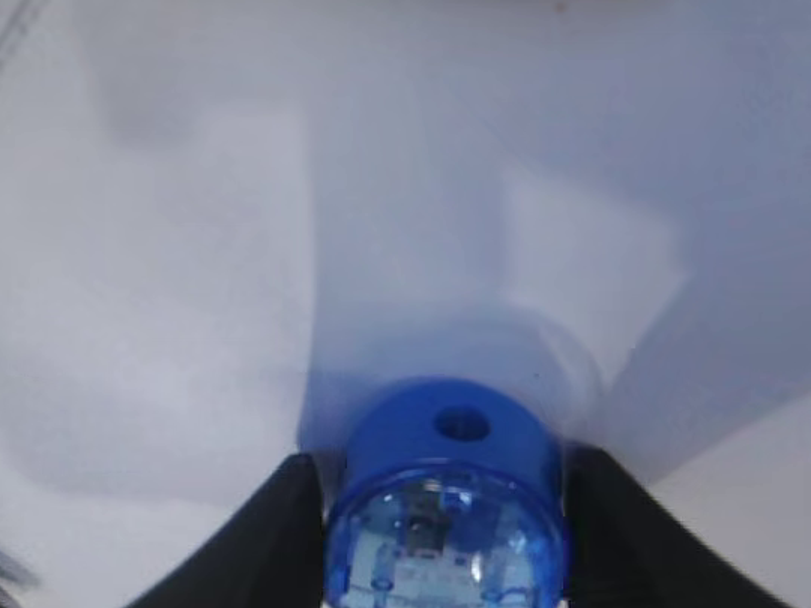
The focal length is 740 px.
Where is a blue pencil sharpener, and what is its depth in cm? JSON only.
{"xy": [446, 520], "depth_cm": 10.2}
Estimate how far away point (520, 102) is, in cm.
8.8
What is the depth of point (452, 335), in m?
0.107
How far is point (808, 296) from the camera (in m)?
0.101
